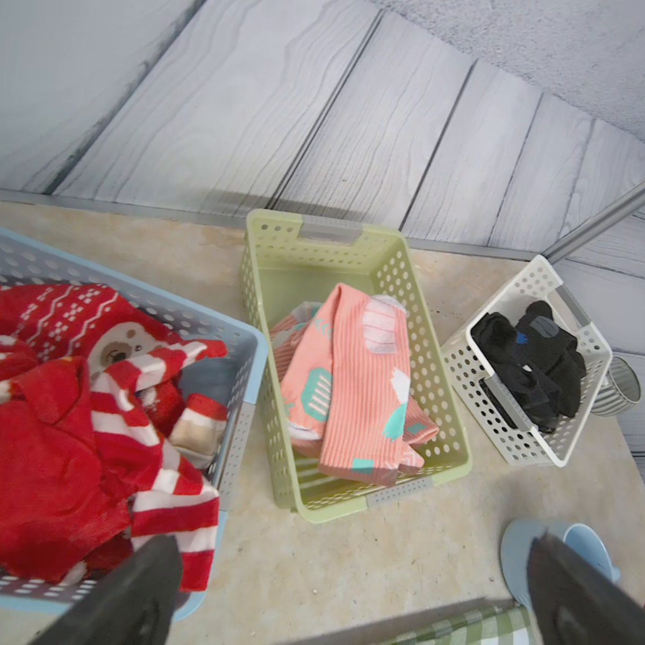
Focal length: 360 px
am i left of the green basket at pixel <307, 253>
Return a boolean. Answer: False
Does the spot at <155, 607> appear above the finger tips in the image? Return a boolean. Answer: False
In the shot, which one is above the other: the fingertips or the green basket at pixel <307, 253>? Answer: The green basket at pixel <307, 253>
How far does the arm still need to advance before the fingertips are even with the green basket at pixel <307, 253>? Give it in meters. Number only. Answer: 0.385
